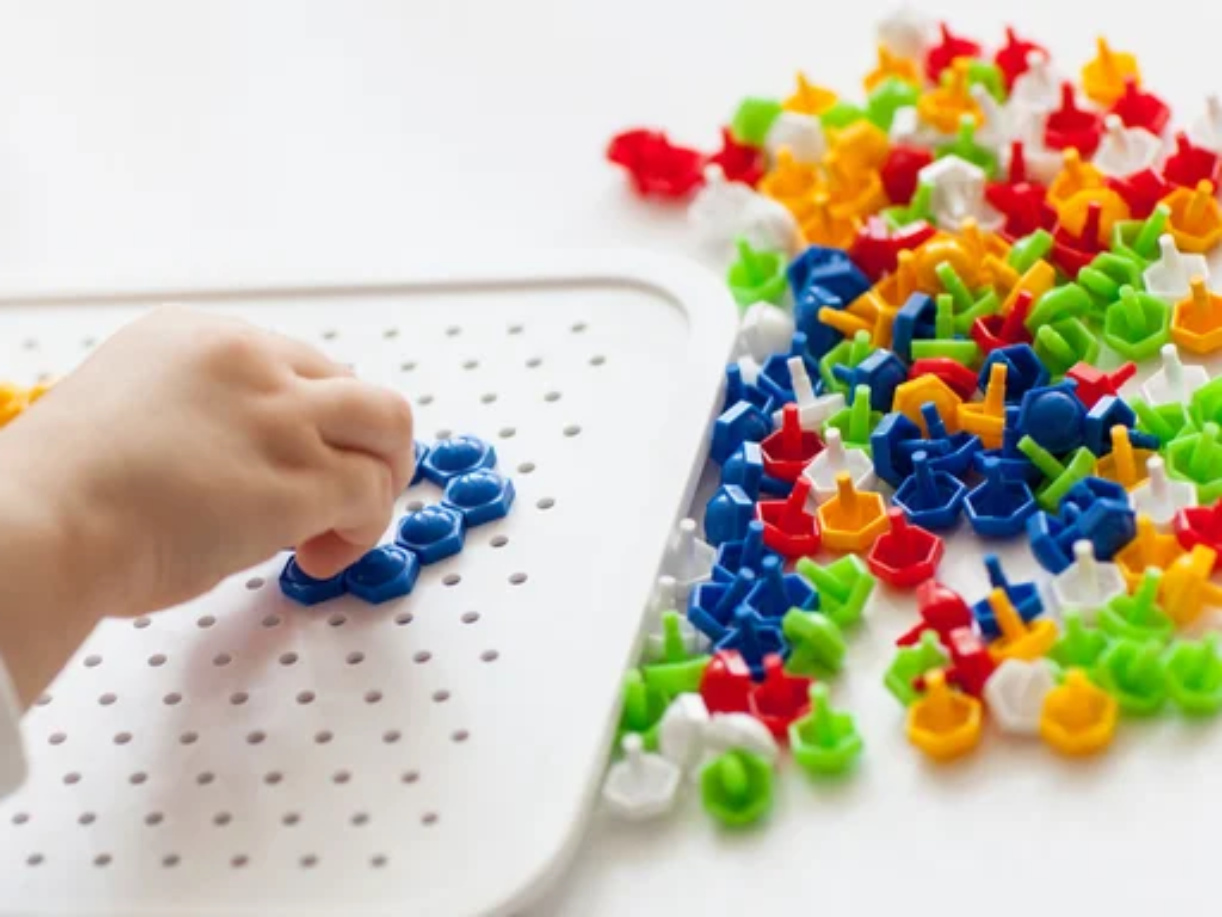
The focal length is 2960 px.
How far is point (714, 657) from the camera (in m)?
0.616
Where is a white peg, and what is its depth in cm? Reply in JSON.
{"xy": [640, 782], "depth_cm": 60.4}
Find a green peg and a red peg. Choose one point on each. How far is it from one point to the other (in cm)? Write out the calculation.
Green peg: at (824, 736), depth ≈ 59.9 cm
Red peg: at (1020, 199), depth ≈ 72.4 cm
Offset in the image plane ≈ 13.5 cm
Depth offset = 72.4 - 59.9 = 12.5 cm
Total distance = √(offset in the image plane² + depth offset²) = √(13.5² + 12.5²) = 18.4 cm
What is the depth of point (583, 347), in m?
0.713
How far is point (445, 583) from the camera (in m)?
0.654
